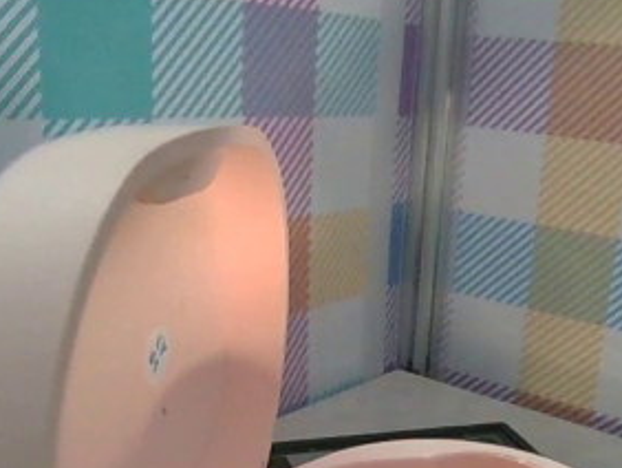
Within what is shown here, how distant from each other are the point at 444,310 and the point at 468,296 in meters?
0.032

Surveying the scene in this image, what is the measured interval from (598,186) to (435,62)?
205 mm

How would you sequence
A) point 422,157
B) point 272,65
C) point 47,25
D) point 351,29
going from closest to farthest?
point 47,25 < point 272,65 < point 351,29 < point 422,157

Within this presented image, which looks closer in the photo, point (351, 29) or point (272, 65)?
point (272, 65)

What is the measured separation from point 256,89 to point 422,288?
1.001ft

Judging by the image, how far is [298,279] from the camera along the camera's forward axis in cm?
80.6

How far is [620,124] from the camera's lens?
0.793 metres

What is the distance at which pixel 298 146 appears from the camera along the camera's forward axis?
0.781 metres

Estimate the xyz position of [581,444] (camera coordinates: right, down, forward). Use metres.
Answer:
(0.233, 0.181, 0.715)

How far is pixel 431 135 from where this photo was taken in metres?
0.895

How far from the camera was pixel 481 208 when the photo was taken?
899 millimetres

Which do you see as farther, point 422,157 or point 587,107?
point 422,157

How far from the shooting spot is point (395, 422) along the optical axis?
0.757 meters

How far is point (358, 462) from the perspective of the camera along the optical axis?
95mm

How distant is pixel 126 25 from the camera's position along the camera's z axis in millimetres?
630

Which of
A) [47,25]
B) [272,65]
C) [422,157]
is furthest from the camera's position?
[422,157]

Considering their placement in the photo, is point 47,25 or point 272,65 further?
point 272,65

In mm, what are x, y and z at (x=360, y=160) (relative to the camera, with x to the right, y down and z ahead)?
(50, -70, 853)

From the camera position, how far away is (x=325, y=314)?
84.2cm

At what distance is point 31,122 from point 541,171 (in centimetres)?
48.1

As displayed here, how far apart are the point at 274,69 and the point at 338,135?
104 millimetres

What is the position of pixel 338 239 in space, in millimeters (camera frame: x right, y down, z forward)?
(28, 6, 842)

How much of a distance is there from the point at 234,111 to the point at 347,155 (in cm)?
15.3
